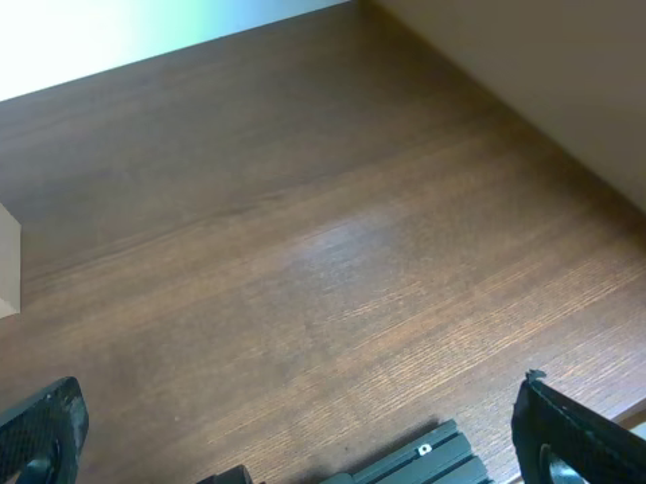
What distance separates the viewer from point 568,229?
20.88 inches

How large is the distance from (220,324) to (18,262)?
26.0cm

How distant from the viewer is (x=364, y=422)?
0.396 m

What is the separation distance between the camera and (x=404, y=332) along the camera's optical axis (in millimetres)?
449

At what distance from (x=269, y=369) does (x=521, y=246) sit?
1.043 ft

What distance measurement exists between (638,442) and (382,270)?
0.425 metres

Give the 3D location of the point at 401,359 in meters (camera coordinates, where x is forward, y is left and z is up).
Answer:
(0.432, -0.076, -0.115)

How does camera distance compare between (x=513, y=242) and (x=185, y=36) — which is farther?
(x=185, y=36)

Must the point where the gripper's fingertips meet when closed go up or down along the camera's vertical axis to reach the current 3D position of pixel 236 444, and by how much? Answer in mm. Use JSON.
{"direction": "down", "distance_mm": 145}

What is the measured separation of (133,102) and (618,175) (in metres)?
0.699

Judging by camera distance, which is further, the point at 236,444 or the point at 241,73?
the point at 241,73

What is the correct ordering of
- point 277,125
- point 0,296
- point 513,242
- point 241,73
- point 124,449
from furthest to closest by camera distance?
point 241,73, point 277,125, point 513,242, point 0,296, point 124,449

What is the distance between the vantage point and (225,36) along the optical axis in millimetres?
808

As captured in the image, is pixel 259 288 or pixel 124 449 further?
pixel 259 288

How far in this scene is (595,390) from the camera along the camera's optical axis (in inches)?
16.33

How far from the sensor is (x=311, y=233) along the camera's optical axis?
52.7 centimetres

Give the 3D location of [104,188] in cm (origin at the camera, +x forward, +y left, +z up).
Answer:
(57.4, 29.6, 7.2)

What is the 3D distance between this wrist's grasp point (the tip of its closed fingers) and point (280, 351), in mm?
351

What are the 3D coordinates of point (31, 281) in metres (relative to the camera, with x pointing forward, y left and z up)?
(0.484, 0.337, -0.046)

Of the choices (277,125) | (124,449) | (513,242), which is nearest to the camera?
(124,449)

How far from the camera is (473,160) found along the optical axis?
0.603 metres

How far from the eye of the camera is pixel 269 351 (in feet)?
1.429

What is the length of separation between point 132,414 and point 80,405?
355 mm

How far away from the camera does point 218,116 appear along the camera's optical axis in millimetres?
665

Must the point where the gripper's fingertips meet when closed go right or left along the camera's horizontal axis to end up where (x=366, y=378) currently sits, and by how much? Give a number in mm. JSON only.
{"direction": "right", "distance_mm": 46}

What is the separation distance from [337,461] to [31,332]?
34.2 cm

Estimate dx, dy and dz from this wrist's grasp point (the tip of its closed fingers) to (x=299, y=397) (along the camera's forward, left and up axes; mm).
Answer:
(314, 17, -111)
